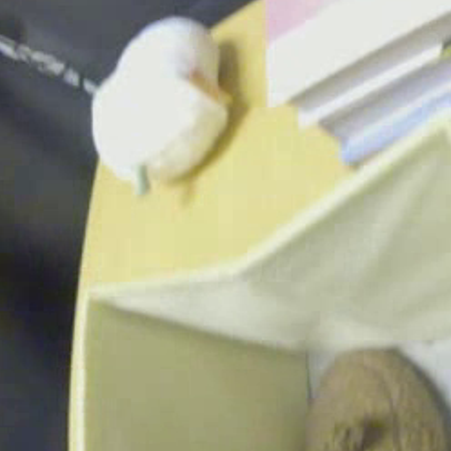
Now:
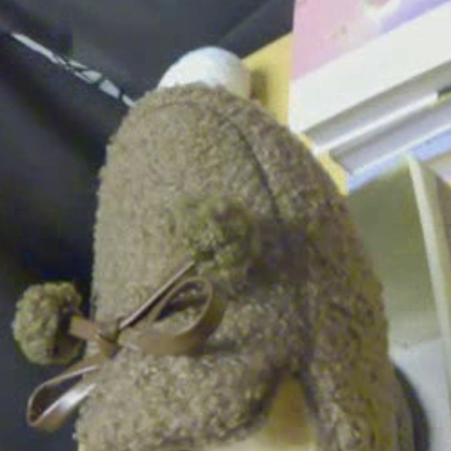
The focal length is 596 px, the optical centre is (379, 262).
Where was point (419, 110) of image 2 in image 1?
[420, 66]
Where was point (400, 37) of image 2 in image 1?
out of view
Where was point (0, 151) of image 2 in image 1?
out of view
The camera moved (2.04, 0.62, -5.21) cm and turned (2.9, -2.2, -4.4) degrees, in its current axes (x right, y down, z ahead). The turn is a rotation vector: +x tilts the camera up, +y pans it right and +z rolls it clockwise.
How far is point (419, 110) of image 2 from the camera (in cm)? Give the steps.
In image 1: (420, 66)
Lens distortion: too large to triangulate
Depth ≈ 38.6 cm
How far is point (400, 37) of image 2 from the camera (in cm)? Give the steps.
In image 1: out of view, so can't triangulate
Depth ≈ 38.7 cm
